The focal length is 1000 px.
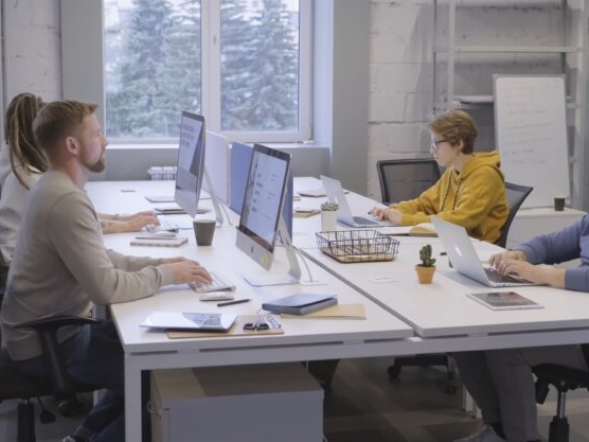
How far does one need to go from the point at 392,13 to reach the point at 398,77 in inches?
15.4

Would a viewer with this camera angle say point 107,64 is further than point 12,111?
Yes

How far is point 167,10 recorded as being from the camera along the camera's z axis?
20.1 ft

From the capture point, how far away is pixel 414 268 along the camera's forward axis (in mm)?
3229

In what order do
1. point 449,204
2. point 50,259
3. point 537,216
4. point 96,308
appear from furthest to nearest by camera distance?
point 537,216 → point 449,204 → point 96,308 → point 50,259

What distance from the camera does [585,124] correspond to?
624cm

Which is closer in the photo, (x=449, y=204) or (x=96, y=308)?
(x=96, y=308)

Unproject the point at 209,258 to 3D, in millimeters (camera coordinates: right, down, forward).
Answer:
(-293, 127, 3442)

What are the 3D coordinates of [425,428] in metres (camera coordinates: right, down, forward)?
(0.48, 0.76, 3.66)

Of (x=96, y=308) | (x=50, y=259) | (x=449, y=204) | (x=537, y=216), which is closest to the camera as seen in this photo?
(x=50, y=259)

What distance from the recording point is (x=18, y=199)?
369cm

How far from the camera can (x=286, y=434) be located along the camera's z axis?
96.8 inches

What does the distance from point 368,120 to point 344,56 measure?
1.38ft

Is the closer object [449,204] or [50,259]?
[50,259]

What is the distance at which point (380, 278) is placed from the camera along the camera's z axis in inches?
121

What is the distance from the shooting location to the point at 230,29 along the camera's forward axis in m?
6.24

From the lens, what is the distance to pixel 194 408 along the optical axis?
2.39 m

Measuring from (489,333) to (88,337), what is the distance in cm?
113

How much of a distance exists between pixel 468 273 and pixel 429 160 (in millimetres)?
2223

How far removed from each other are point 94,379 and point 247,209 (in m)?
0.73

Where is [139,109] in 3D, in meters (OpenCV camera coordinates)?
(-0.95, -0.68, 6.16)

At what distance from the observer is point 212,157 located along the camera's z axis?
4.45 metres

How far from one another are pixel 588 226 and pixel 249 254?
1.09 metres
